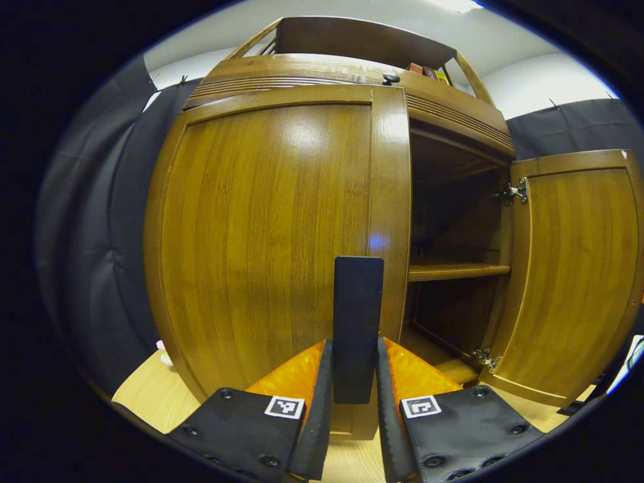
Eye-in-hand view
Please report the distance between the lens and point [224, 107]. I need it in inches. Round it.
7 inches
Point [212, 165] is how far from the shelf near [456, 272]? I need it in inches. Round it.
13 inches
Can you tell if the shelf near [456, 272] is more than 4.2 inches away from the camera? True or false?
True
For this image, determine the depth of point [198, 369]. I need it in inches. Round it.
7 inches
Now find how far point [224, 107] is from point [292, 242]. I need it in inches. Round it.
7 inches
